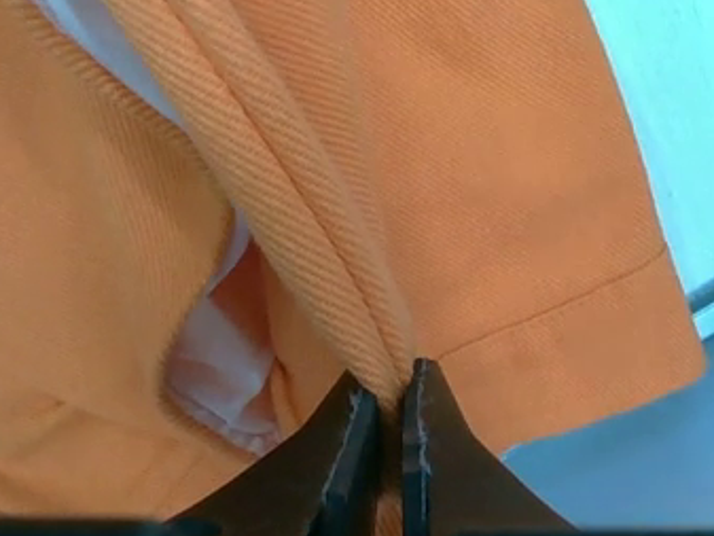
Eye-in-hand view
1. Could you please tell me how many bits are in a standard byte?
Eight bits
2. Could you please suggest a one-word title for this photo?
Grasp
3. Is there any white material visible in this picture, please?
Yes, there is.
4. Between the hem @ column 575, row 350 and the point at column 443, row 251, how far is it (centimeters)?
4
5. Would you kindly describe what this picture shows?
A dark two-fingered gripper pinches a fold of orange ribbed fabric, with some white material showing beneath it and blue surfaces at the right.
